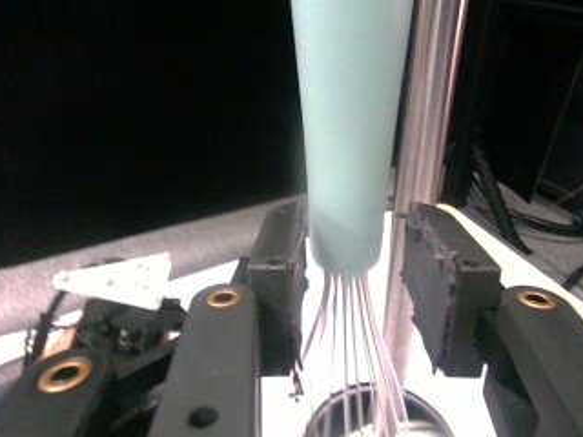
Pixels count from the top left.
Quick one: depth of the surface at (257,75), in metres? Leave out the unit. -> 1.232
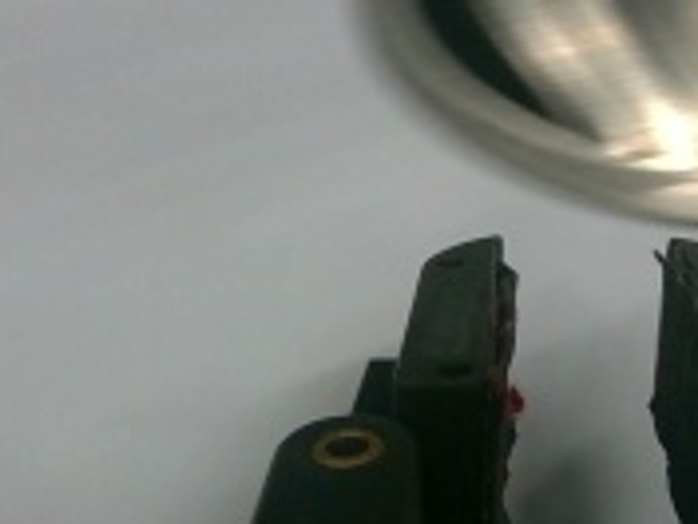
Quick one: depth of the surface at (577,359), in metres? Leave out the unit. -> 0.125
